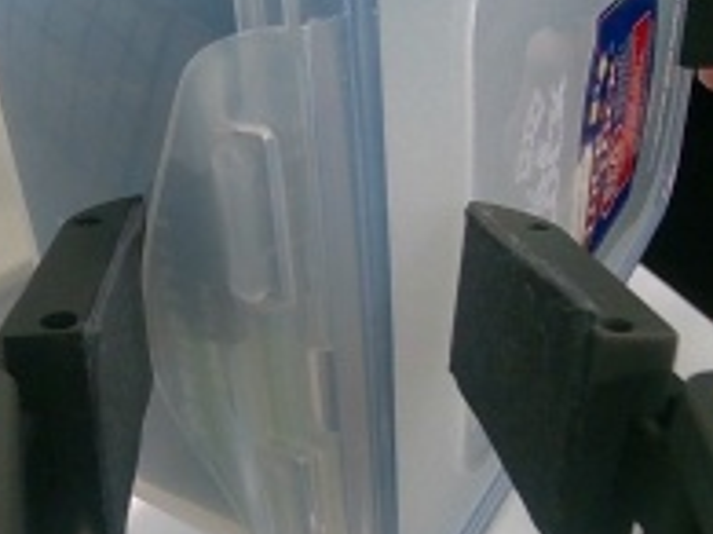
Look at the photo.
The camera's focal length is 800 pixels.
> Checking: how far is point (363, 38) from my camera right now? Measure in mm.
roughly 101mm
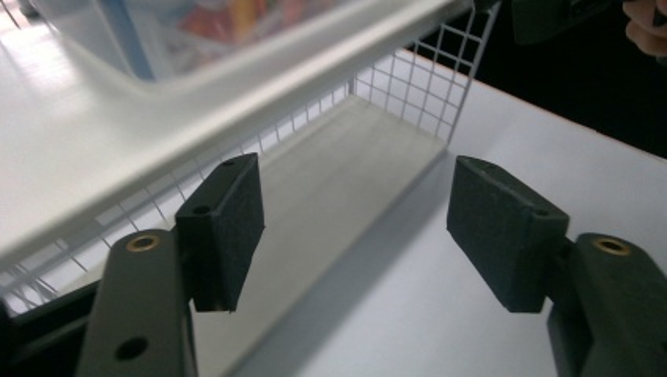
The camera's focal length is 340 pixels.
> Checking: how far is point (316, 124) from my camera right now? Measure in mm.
roughly 427mm
